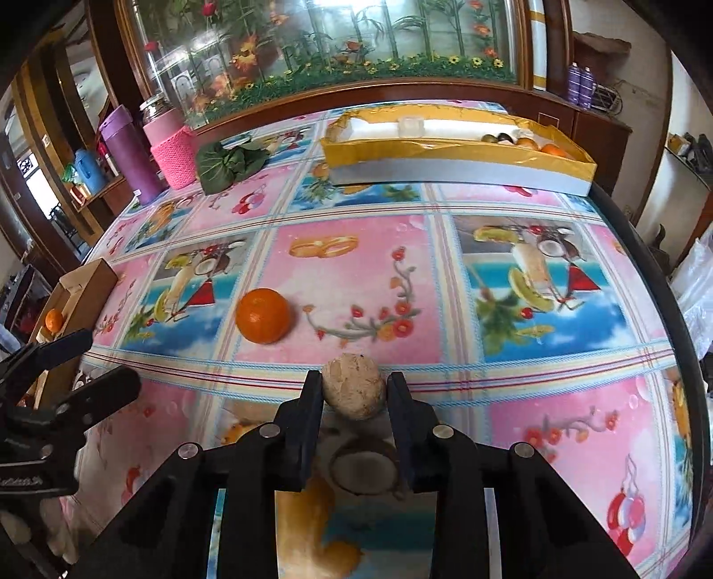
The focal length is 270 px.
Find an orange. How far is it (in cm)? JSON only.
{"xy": [263, 316], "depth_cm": 14.8}
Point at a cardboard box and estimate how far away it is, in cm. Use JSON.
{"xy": [370, 145], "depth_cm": 21.0}
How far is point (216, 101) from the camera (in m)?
0.927
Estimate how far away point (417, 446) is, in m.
0.069
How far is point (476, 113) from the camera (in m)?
0.299
